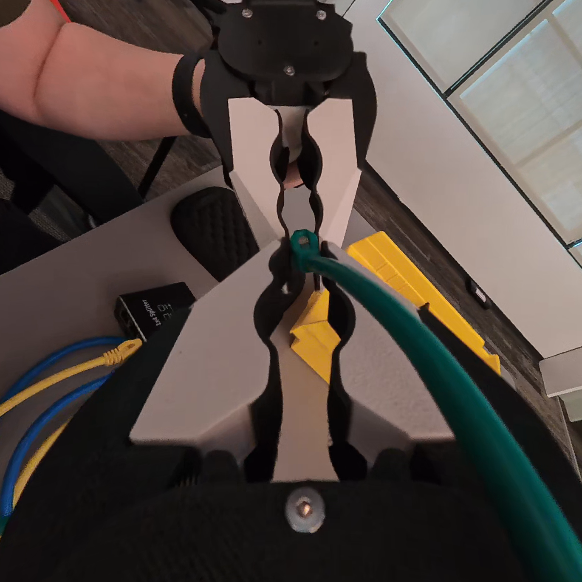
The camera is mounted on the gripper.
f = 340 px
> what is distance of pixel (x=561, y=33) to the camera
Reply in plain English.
The camera's distance to pixel (x=561, y=33) comes out to 1.93 meters.
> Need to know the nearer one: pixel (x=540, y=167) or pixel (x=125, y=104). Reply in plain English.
Of the two, pixel (x=540, y=167) and pixel (x=125, y=104), the one nearest the camera is pixel (x=125, y=104).
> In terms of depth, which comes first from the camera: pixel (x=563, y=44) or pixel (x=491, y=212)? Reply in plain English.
The nearer to the camera, of pixel (x=563, y=44) and pixel (x=491, y=212), is pixel (x=563, y=44).
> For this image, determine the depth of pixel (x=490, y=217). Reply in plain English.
From where the picture was taken, pixel (x=490, y=217) is about 2.63 meters away.
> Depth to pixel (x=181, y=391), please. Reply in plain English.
The camera's distance to pixel (x=181, y=391) comes out to 0.08 meters.
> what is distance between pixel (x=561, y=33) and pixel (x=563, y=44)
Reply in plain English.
Going straight from pixel (x=561, y=33) to pixel (x=563, y=44) covers 0.07 meters.
